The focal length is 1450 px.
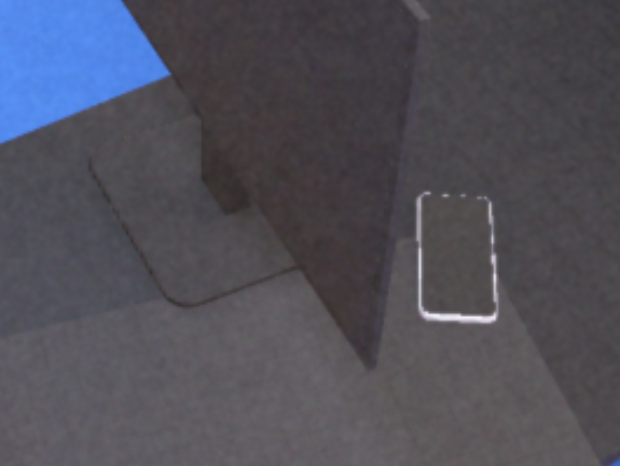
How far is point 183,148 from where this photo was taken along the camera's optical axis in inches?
58.08

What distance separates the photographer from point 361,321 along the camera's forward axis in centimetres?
116.0

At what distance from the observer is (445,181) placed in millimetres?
1484

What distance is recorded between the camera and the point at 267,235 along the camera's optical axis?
1408 mm

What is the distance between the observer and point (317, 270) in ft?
3.976

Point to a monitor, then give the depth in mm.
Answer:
[235,17], 1186 mm

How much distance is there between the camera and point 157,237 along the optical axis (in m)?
1.399

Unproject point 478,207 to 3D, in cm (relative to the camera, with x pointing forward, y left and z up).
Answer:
(145.0, -16.9, 2.6)

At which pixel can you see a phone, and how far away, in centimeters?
(457, 258), 140.4 centimeters

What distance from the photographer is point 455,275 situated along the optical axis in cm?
139.1

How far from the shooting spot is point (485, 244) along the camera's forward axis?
4.652ft
